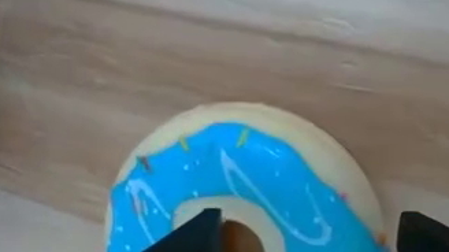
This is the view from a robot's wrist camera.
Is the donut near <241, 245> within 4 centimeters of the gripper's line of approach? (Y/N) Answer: Y.
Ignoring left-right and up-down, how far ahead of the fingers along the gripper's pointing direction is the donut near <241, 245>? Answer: 0.9 centimeters.
